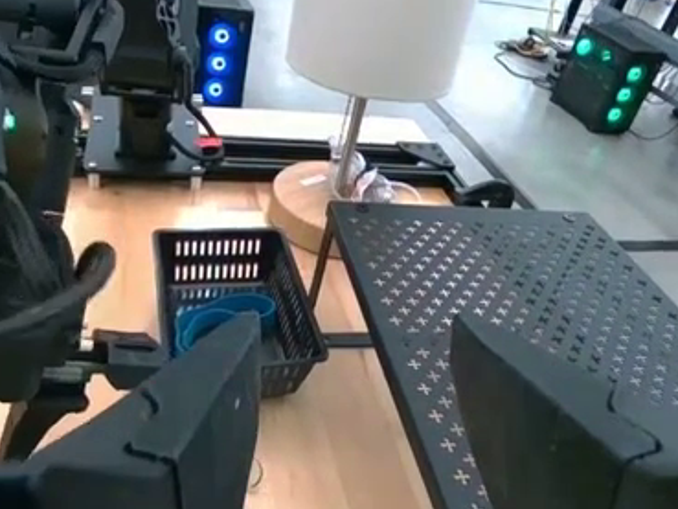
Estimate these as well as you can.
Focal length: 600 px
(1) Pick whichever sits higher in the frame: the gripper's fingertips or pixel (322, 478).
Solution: The gripper's fingertips.
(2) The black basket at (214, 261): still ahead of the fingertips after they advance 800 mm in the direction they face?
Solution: No.
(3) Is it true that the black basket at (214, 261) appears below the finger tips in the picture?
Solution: No.
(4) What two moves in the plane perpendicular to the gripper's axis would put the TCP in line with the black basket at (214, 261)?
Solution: Left by 9.3 cm; down by 14.8 cm.
